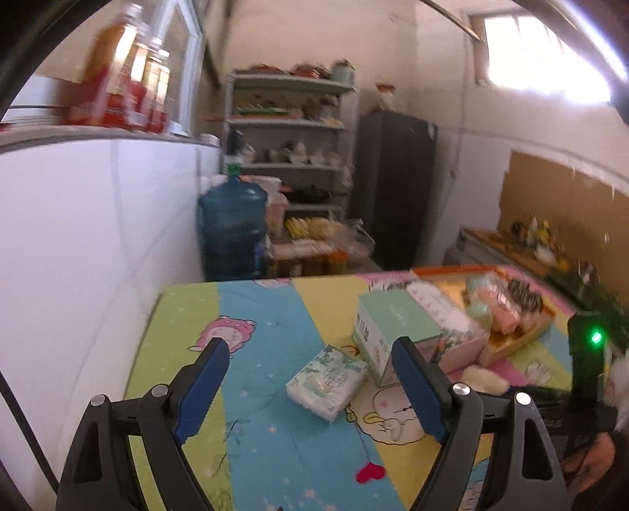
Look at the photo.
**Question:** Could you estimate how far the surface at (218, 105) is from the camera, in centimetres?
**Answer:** It's about 157.3 centimetres away.

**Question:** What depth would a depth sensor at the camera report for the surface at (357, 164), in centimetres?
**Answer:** 204.9 centimetres.

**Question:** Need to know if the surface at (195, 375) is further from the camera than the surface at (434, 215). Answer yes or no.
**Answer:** No.

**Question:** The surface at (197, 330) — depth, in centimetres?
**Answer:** Estimated at 29.3 centimetres.

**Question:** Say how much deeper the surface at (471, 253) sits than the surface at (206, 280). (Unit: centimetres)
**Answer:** The surface at (471, 253) sits 28.3 centimetres further back.

